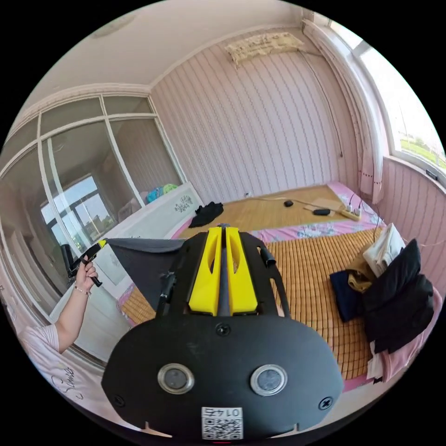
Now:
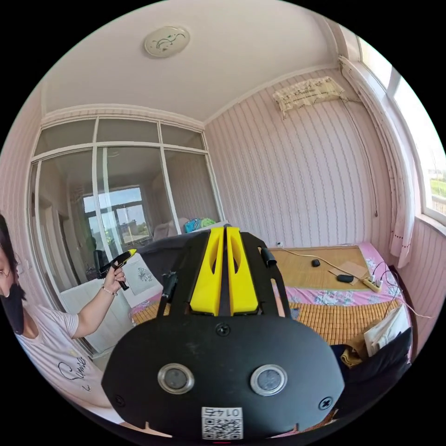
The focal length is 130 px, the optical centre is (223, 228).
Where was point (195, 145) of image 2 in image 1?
[143, 110]
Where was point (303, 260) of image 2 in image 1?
[275, 203]
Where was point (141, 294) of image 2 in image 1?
[121, 282]
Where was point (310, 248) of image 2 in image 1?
[280, 192]
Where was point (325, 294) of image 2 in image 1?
[306, 228]
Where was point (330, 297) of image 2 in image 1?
[312, 230]
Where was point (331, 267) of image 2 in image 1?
[305, 205]
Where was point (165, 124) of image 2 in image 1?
[107, 96]
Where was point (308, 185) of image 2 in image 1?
[268, 131]
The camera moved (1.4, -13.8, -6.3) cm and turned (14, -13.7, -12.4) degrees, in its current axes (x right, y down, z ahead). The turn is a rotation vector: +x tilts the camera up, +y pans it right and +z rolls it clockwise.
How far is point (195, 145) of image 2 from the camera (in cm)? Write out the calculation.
Same point in image 1: (143, 110)
Lens distortion: too large to triangulate
Depth by eye ≈ 195.2 cm
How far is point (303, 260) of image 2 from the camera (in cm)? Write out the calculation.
Same point in image 1: (275, 203)
Lens distortion: too large to triangulate
Depth by eye ≈ 123.5 cm
